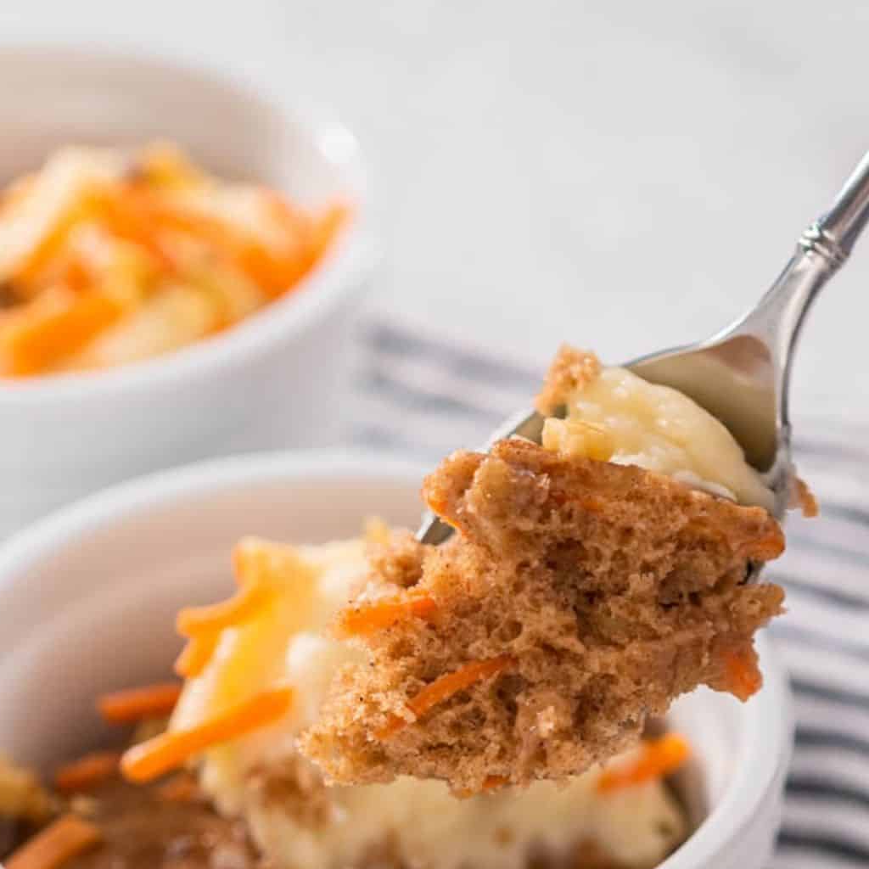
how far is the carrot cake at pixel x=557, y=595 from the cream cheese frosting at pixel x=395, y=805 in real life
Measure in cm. Around 4.7cm
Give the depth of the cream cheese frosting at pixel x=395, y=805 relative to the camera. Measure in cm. Around 32.7cm
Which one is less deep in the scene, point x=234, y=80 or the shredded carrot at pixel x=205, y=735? The shredded carrot at pixel x=205, y=735
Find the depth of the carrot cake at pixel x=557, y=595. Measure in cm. Around 28.8cm
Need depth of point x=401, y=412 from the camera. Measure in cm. Around 45.7cm
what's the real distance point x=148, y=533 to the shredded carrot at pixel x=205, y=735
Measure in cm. Around 4.1cm
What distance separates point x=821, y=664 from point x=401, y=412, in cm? Around 8.9cm
